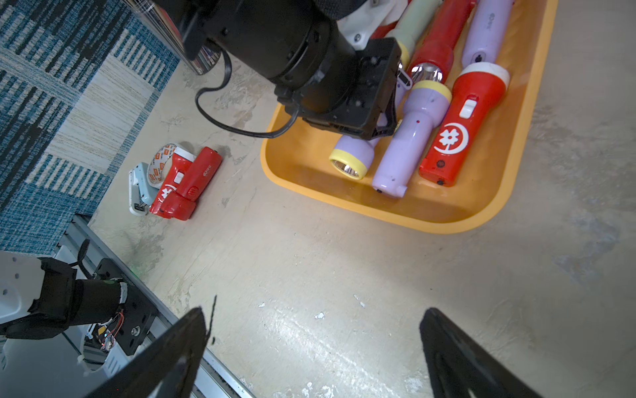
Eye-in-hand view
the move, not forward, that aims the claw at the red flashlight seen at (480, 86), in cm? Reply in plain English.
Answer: Adjust 17.0 cm to the right and 8.1 cm up.
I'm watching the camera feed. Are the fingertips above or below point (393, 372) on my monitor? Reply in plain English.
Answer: In the image, the fingertips are above point (393, 372).
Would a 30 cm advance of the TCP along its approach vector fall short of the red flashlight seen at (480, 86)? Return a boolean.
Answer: false
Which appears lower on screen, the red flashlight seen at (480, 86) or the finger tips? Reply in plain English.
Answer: In the photo, the finger tips appear lower than the red flashlight seen at (480, 86).
